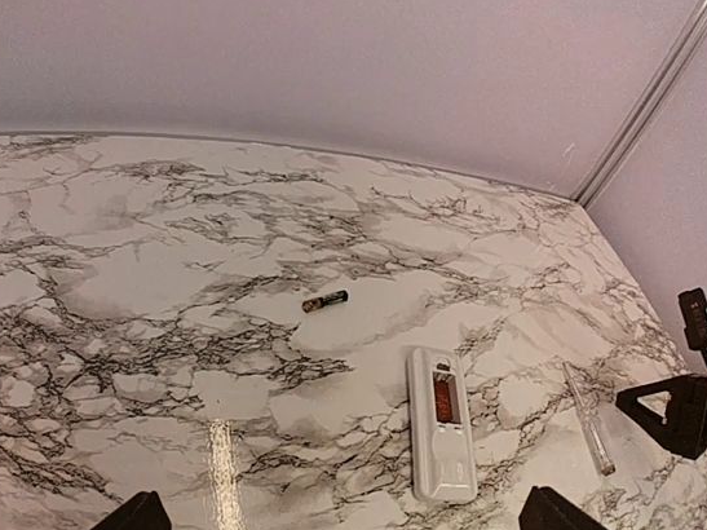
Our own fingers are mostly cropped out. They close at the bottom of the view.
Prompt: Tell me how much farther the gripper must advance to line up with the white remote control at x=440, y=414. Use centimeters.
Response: About 19.3 centimeters along the axis.

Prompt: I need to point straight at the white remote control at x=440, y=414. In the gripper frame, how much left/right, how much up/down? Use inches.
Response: Move 2.9 inches right and 5.0 inches down.

